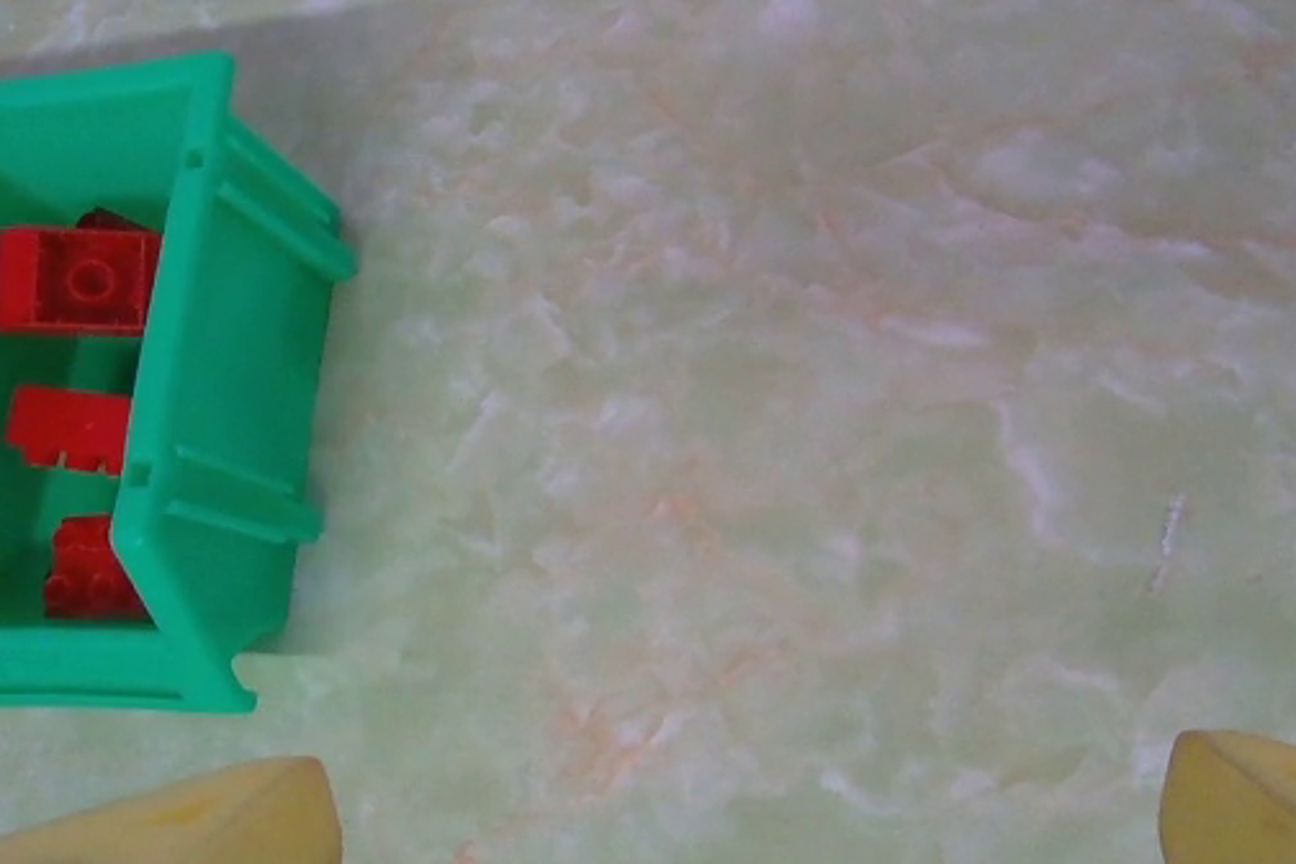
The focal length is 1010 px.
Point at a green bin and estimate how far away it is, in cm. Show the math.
Location: (219, 425)
Edge pixels: (125, 705), (126, 65)
Apparent size = √((126 - 125)² + (705 - 65)²) = 640 px
True size ≈ 18.3 cm
Distance from the camera = focal length × true size / apparent size = 1010 × 18.3 / 640 = 28.9 cm
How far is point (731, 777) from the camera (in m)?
0.271
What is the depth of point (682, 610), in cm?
28.7
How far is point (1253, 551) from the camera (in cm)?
26.1
